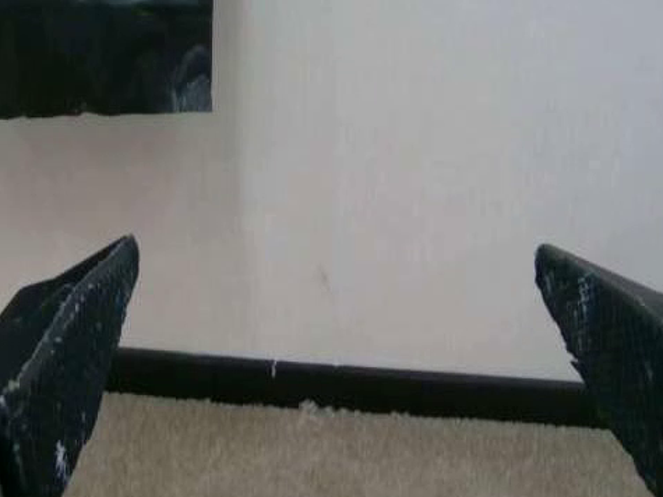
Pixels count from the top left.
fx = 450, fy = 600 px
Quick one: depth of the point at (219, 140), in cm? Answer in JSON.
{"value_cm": 43.7}
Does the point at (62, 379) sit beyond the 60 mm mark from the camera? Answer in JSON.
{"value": true}
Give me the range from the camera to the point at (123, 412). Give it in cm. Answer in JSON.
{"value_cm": 51.6}
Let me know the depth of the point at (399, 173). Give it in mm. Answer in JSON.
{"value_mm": 460}
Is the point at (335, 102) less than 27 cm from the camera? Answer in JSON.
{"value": false}
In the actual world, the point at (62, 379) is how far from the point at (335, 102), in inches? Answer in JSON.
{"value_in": 14.7}
